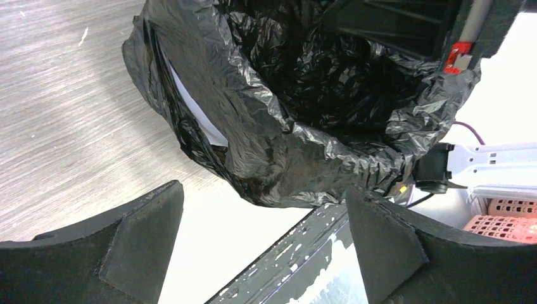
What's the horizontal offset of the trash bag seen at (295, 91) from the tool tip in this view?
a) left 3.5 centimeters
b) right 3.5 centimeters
b)
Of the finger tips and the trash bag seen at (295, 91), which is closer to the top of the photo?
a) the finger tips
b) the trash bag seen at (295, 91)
b)
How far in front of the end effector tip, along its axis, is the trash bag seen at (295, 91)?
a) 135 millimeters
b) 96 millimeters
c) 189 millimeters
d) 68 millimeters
c)
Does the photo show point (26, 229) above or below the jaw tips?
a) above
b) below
b)
